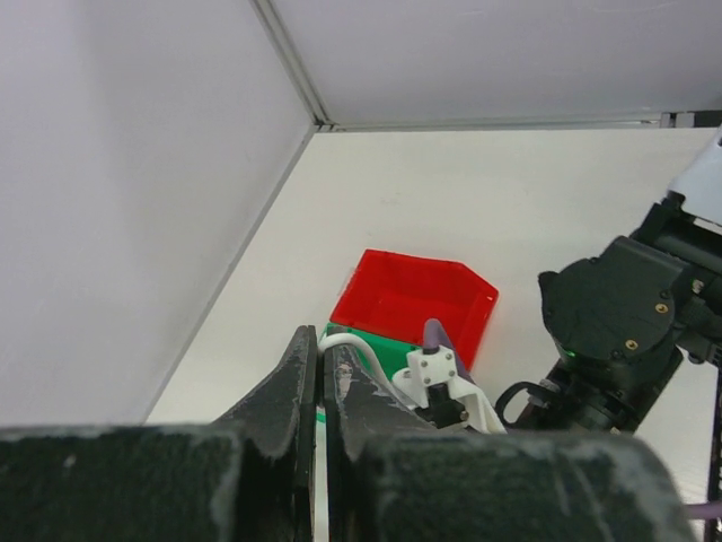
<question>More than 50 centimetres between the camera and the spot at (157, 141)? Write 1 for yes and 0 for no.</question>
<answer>1</answer>
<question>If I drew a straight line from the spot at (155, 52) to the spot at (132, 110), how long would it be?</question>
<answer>Just about 9.8 centimetres.</answer>
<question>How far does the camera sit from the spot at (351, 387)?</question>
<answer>9.4 centimetres or so.</answer>
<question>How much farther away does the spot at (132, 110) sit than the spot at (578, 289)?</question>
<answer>43.6 centimetres.</answer>
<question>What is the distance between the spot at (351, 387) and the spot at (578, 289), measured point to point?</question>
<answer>Roughly 19.6 centimetres.</answer>
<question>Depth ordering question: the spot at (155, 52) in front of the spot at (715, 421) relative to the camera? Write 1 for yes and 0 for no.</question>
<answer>0</answer>
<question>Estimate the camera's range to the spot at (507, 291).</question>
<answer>It's roughly 66.3 centimetres from the lens.</answer>
